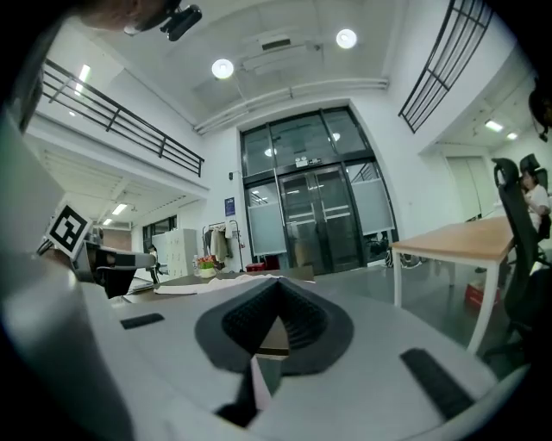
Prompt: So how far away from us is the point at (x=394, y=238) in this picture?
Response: 243.2 centimetres.

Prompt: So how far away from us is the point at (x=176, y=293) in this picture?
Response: 59.2 centimetres.

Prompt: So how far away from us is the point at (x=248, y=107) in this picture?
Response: 314.0 centimetres.

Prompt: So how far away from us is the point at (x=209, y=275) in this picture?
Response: 98.1 centimetres.

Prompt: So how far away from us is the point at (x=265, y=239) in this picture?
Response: 318.2 centimetres.

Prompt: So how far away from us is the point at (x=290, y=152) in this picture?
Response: 333.6 centimetres.

